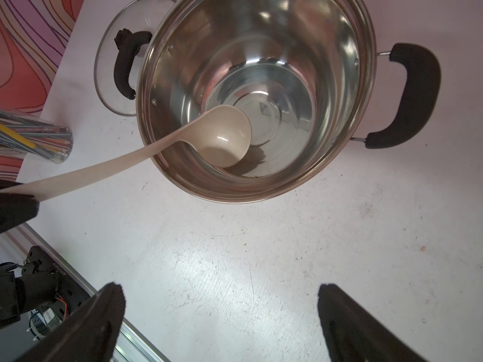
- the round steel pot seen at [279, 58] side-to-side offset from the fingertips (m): right by 0.082
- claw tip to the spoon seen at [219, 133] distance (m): 0.213
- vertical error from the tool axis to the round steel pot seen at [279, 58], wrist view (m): up by 0.106
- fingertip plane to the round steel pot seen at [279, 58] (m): 0.293
